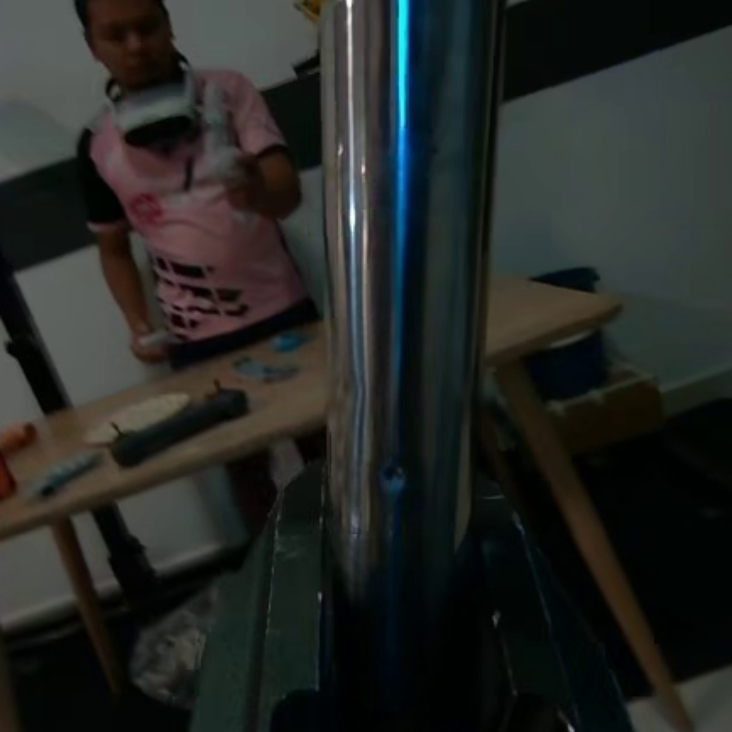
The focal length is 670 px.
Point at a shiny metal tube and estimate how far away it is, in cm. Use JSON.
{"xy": [399, 347], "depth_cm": 6.6}
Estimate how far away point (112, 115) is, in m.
1.251
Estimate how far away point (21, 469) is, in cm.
101.1
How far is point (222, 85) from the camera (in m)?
1.251
